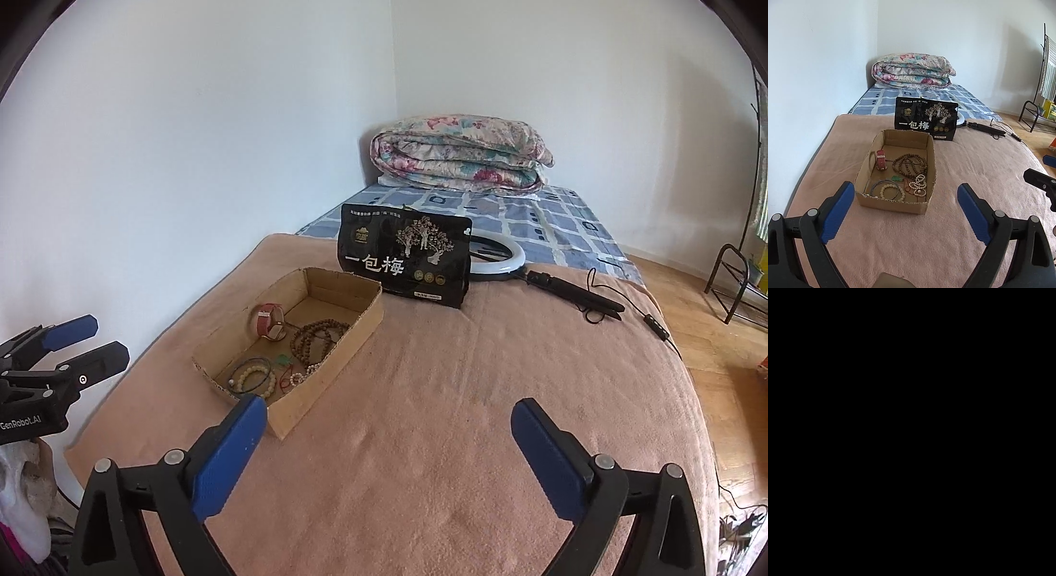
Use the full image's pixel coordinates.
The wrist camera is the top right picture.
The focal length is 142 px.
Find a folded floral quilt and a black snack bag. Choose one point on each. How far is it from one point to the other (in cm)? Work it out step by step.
Folded floral quilt: at (913, 71), depth ≈ 111.2 cm
Black snack bag: at (926, 120), depth ≈ 52.1 cm
Offset across the image ≈ 54.5 cm
Depth offset = 111.2 - 52.1 = 59.1 cm
Straight-line distance = √(offset across the image² + depth offset²) = √(54.5² + 59.1²) = 80.4 cm
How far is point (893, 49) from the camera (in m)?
1.360
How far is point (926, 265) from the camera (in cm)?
20.2
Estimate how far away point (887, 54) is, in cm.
139.4
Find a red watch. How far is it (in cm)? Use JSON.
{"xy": [881, 160], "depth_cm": 36.9}
